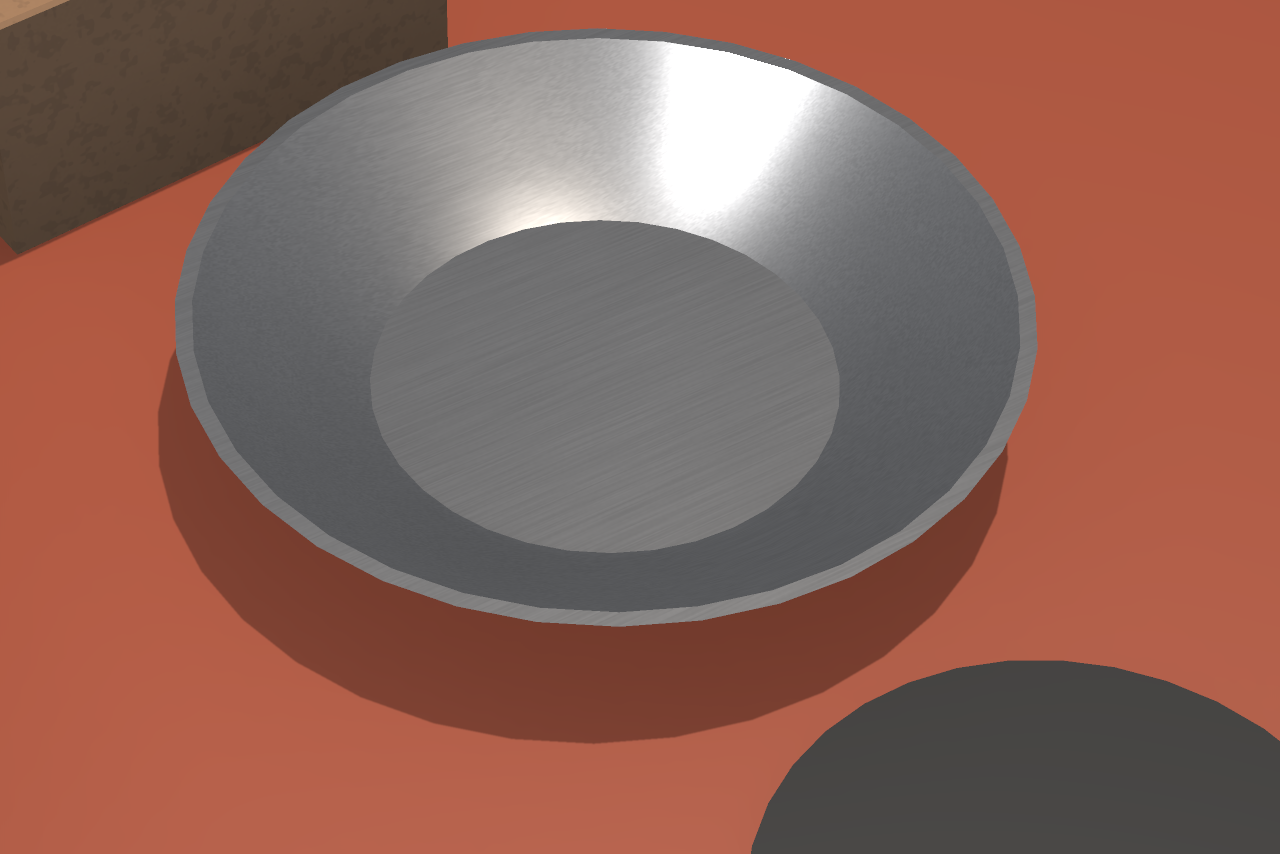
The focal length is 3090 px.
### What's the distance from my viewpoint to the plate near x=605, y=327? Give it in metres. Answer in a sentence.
Its depth is about 0.564 m.

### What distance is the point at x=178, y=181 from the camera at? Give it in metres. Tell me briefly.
About 0.595 m.

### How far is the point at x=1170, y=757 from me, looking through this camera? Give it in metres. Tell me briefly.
0.497 m, roughly.

